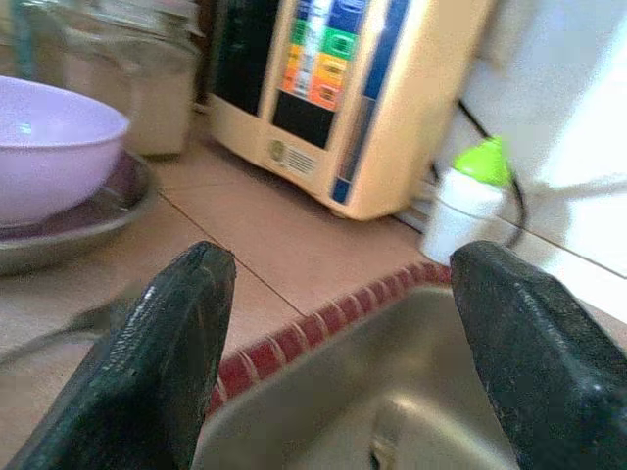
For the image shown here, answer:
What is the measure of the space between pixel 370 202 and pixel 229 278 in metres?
0.25

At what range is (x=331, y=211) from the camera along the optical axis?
38.7 centimetres

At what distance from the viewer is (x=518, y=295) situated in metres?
0.07

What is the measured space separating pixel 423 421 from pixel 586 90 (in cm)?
33.4

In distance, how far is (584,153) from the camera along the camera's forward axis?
0.36m

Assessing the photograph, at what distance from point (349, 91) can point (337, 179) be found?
7.1 cm

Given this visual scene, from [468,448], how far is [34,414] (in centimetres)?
34.0

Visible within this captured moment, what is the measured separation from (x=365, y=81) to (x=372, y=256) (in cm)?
14.1

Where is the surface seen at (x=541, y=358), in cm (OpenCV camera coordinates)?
(3.8, 2.2, 6.5)

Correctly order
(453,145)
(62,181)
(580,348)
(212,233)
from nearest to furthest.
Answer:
1. (580,348)
2. (62,181)
3. (212,233)
4. (453,145)

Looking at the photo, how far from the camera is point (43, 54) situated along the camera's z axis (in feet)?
1.08

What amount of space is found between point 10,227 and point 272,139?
0.22 meters

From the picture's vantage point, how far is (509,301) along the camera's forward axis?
7.5 cm

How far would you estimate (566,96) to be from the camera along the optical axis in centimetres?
35.9

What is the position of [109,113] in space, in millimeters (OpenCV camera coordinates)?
(-142, -81, 273)

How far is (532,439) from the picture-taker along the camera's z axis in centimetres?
6.8

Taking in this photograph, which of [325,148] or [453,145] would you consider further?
[453,145]

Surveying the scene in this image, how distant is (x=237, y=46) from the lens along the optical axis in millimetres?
381

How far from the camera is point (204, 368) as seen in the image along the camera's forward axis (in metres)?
0.08

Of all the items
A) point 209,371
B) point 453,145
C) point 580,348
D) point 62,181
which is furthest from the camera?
point 453,145

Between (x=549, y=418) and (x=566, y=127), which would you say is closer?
(x=549, y=418)

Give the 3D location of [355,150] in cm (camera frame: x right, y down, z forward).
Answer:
(3.4, -6.4, 31.8)

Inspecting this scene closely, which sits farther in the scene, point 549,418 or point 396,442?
point 396,442
